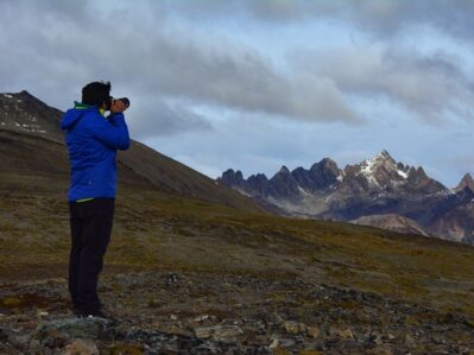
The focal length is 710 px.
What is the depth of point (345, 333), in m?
16.453
